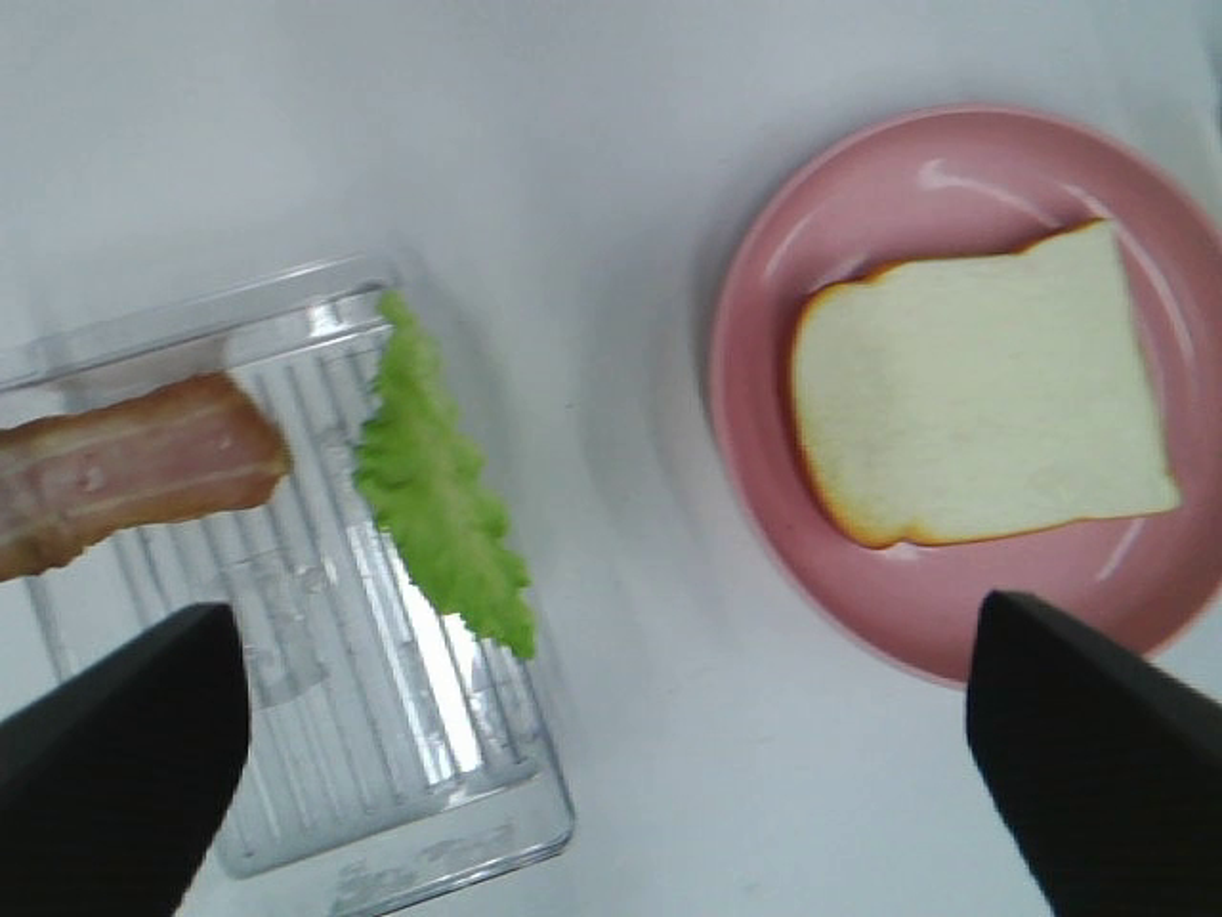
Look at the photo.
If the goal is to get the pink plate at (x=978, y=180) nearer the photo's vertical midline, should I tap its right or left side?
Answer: Right.
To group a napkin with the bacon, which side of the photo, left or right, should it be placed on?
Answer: Left.
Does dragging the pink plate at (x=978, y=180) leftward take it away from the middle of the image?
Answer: No.
